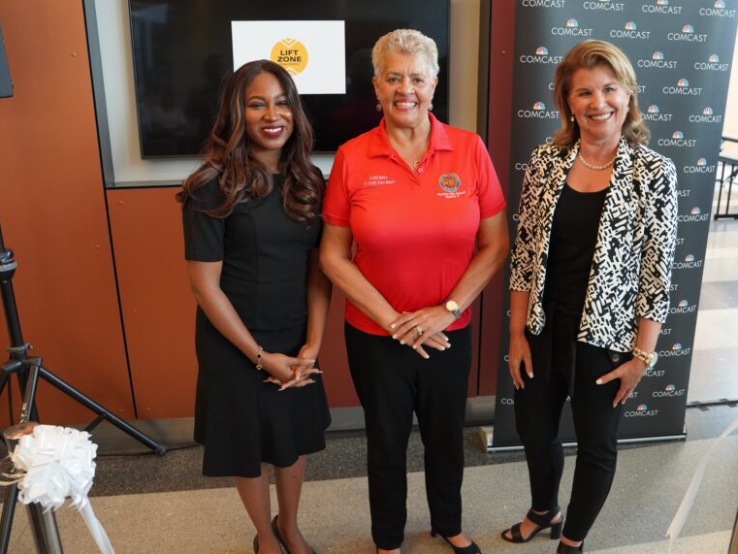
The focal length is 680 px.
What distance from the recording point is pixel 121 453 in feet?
10.8

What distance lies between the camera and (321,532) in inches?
104

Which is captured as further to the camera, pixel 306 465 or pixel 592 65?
pixel 306 465

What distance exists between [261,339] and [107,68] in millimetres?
1518

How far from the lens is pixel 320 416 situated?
2.33 metres

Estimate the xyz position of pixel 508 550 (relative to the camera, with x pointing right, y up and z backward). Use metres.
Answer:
(0.52, -1.01, -2.48)

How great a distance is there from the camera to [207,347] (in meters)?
2.10

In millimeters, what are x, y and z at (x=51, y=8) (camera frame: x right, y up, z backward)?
(-1255, 1068, -2799)

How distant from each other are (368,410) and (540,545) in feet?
2.94

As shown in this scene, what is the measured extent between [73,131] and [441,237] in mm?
1786

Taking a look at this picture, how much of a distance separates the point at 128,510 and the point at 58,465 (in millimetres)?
1845

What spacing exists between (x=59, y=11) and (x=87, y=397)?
1.69 m

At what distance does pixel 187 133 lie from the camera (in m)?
2.97

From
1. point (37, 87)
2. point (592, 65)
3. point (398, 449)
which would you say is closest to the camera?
point (592, 65)

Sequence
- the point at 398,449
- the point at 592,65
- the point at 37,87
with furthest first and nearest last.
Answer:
the point at 37,87 > the point at 398,449 > the point at 592,65

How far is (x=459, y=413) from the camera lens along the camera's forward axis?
7.34 feet

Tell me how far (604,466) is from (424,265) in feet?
2.92

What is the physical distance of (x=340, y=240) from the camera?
6.91ft

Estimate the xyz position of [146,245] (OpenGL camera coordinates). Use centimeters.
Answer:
(-98, 14, -311)

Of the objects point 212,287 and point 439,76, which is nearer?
point 212,287

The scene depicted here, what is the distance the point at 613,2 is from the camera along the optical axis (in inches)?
102

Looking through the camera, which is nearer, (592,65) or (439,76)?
(592,65)

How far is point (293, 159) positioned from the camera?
2045 mm
